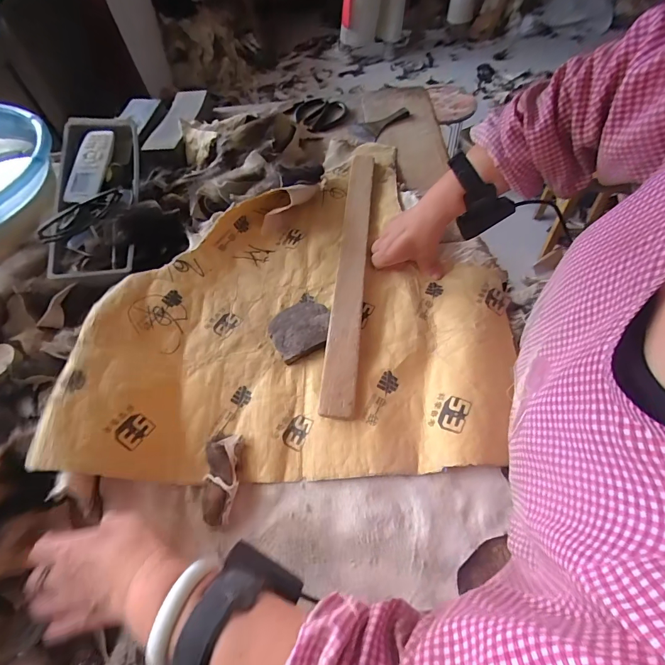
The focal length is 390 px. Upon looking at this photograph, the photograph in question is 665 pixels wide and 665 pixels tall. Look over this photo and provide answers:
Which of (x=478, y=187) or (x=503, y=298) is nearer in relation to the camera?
(x=478, y=187)

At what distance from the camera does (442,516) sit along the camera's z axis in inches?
15.92

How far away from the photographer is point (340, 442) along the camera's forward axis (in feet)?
1.466

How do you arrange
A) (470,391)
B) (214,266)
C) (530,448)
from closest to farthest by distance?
1. (530,448)
2. (470,391)
3. (214,266)

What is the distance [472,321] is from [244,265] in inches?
13.98

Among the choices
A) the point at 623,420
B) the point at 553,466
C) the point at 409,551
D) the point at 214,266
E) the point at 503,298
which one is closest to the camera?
the point at 623,420

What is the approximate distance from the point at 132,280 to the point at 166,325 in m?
0.095

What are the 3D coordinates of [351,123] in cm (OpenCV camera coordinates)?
(4.1, -45.1, 83.2)

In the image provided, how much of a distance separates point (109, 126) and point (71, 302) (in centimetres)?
33.8

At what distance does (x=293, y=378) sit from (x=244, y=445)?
0.104 meters

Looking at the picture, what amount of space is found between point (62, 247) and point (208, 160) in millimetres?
297

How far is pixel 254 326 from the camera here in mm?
558

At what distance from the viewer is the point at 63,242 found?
59.6cm

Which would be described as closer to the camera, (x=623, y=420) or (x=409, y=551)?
(x=623, y=420)

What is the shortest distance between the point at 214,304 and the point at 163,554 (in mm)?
350

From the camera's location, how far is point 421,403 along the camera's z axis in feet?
1.550

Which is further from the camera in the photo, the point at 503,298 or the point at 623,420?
the point at 503,298

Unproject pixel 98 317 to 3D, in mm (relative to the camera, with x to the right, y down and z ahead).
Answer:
(-310, -20, 510)

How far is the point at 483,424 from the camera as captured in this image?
1.400 ft

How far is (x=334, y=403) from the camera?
1.495 ft

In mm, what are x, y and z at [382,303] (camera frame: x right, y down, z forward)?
(72, -41, 556)

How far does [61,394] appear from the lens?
17.06 inches

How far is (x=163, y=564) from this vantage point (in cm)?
29.0
